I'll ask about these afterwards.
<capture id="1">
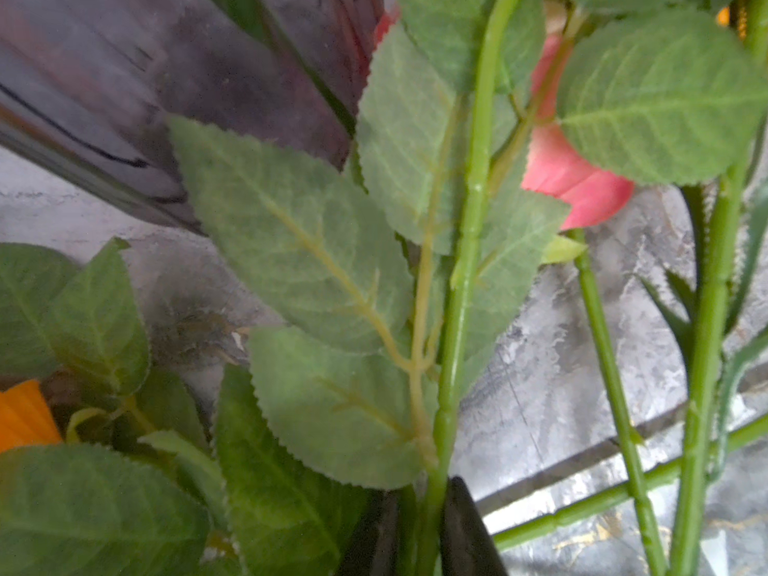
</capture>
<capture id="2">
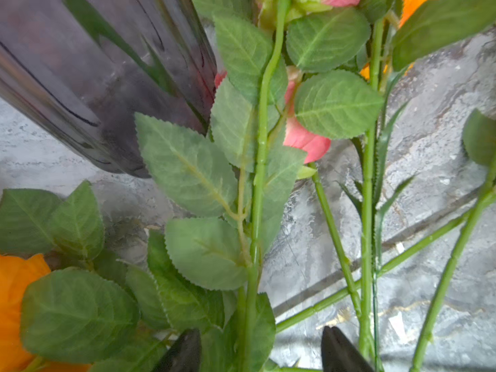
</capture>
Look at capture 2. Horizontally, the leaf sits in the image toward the left.
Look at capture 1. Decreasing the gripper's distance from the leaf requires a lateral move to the right.
